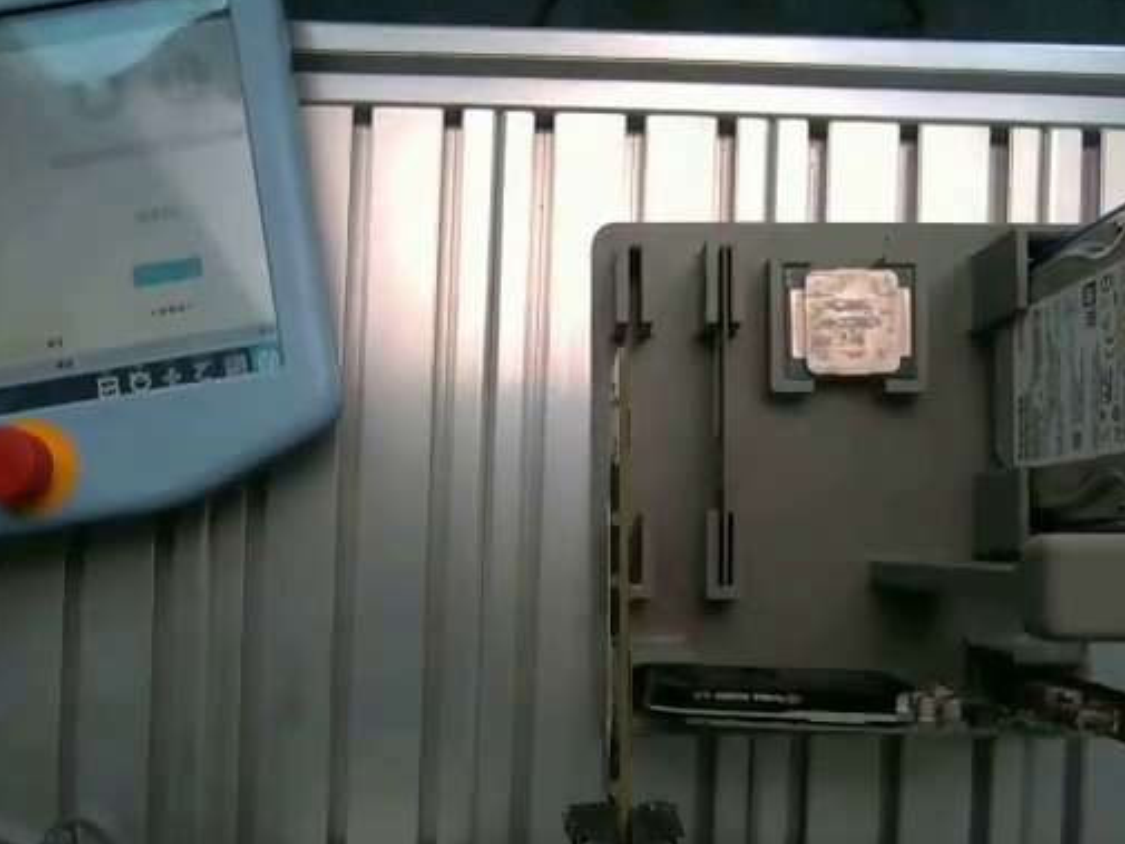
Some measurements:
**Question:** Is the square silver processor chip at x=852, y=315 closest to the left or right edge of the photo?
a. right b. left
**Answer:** a. right

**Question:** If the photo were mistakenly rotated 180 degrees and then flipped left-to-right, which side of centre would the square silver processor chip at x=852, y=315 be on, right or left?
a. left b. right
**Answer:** b. right

